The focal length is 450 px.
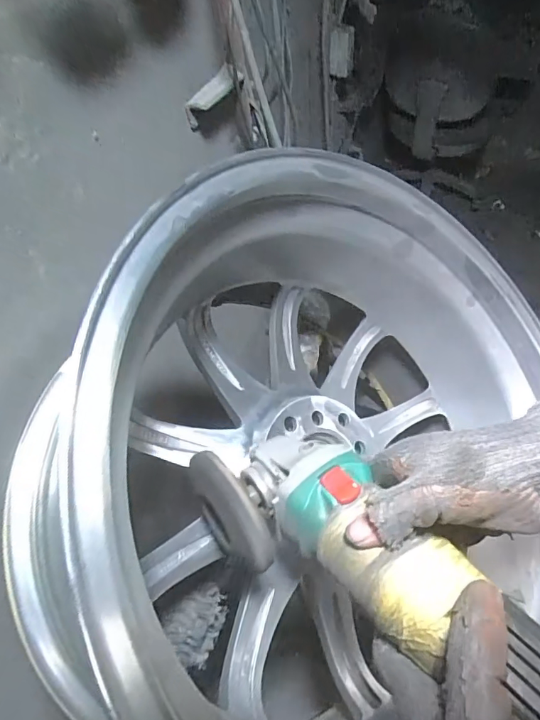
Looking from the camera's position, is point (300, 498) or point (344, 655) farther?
point (344, 655)

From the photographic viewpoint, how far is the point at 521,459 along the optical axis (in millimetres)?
256

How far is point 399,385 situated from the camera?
597mm

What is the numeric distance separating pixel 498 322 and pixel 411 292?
104 millimetres

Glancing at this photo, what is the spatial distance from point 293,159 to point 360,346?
257 mm

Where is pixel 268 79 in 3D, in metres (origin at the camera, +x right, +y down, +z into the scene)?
(0.000, -0.463, 0.738)

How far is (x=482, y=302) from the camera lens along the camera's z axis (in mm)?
479

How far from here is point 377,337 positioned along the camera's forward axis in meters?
0.54

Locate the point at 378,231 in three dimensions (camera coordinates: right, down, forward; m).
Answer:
(0.112, -0.131, 0.445)

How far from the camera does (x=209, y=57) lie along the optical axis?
2.096 feet

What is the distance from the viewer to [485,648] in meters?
0.21

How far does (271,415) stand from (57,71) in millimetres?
383

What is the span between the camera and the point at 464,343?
1.672ft

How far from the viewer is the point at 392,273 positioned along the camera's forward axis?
0.48 meters

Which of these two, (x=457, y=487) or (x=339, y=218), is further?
(x=339, y=218)

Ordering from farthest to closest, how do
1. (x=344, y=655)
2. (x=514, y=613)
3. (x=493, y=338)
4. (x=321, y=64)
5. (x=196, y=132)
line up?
(x=321, y=64) > (x=196, y=132) > (x=493, y=338) > (x=344, y=655) > (x=514, y=613)

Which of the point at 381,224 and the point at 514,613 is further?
the point at 381,224

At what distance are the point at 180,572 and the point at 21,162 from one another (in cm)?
38.1

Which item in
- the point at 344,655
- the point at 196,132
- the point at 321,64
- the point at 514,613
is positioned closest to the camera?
the point at 514,613

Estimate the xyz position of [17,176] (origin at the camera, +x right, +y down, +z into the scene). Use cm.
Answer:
(-22.3, -16.6, 43.6)

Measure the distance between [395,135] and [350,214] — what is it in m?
1.41

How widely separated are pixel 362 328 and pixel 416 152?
4.706 feet

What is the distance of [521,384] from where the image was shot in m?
0.49
